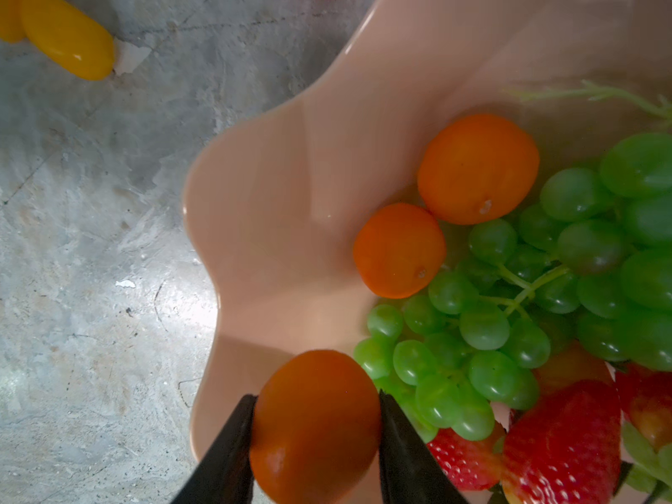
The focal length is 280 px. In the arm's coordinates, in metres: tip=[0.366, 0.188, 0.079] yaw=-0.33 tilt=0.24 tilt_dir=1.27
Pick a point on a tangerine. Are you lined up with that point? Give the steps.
Tangerine: pixel (315, 431)
Spot straight below the gripper: (312, 410)
Offset right in the image ~ 0.001 m
Offset up in the image ~ 0.010 m (as if seen from straight overhead; perspective puts the point's pixel below the landing spot)
Image right, in the arm's axes = (cos(yaw), sin(yaw)) = (cos(-0.33), sin(-0.33)) = (0.946, -0.324)
Image up, in the arm's axes = (-sin(yaw), cos(yaw)) = (0.324, 0.946)
Move = offset right * image right + offset up * image up = 0.001 * (0.946, -0.324) + 0.010 * (0.324, 0.946) = (0.004, 0.009) m
Target = tip + move = (0.366, 0.188) + (0.004, 0.009) = (0.370, 0.197) m
Distance to move = sqrt(0.004**2 + 0.009**2) = 0.010 m
Lined up (within 0.02 m)? 0.010 < 0.02, so yes
